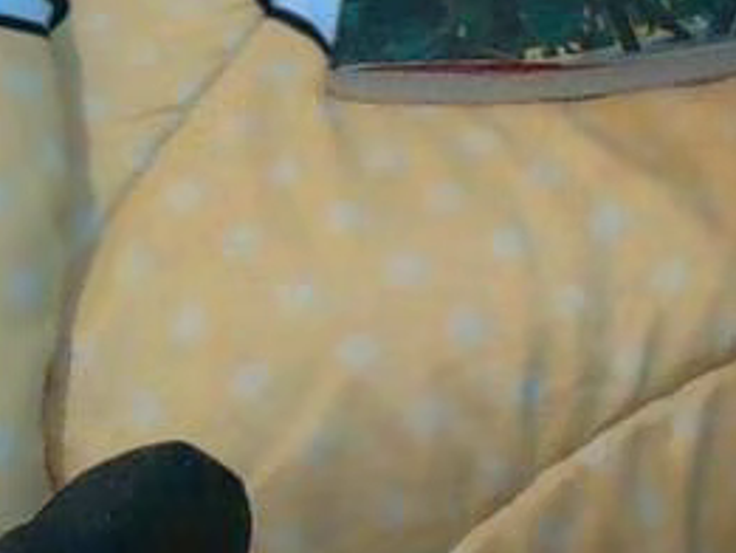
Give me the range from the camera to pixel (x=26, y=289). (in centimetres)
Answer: 32.7 cm
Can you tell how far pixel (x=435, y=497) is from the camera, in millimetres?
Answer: 311 mm
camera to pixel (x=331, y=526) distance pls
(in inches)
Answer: 12.3 in
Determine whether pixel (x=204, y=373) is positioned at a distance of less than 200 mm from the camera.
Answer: no
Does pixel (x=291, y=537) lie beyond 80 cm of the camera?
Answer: no
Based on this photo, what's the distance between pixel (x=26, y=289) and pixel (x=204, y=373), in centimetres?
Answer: 5.3 cm
